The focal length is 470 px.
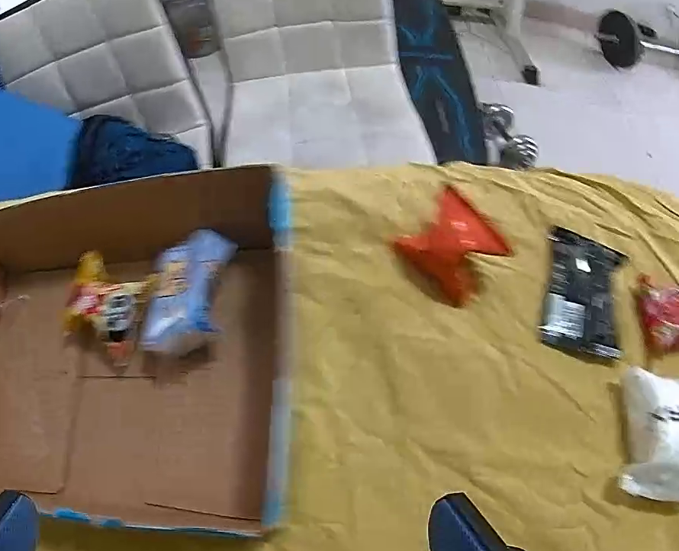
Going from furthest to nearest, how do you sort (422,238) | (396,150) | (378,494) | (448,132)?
(448,132) → (396,150) → (422,238) → (378,494)

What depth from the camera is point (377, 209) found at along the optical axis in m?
0.436

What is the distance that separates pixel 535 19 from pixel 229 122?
181.5cm

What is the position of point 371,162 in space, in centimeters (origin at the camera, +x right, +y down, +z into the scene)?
(6.5, -21.1, 87.0)

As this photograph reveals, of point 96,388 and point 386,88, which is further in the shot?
point 386,88

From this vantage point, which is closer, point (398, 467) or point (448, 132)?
point (398, 467)

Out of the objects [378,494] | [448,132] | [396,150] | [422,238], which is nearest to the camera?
[378,494]

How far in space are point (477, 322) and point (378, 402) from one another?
10.9 cm

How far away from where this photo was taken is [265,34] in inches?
37.05

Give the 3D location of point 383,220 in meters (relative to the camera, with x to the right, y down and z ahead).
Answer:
(0.041, -0.051, 0.431)

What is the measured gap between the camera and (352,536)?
11.77 inches

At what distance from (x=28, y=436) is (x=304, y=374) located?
0.255 m

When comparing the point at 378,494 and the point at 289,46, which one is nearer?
the point at 378,494

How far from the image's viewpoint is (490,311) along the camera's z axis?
15.34 inches

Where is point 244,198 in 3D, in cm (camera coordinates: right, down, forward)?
(-7.2, -6.1, 36.1)

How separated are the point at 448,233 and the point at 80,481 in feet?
1.193

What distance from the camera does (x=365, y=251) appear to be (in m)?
0.419

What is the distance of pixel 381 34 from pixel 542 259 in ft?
2.491

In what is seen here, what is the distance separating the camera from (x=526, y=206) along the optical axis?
444mm

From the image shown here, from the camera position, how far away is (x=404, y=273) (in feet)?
1.340

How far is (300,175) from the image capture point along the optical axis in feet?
1.507

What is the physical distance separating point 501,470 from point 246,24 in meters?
0.957

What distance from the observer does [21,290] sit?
1.330ft
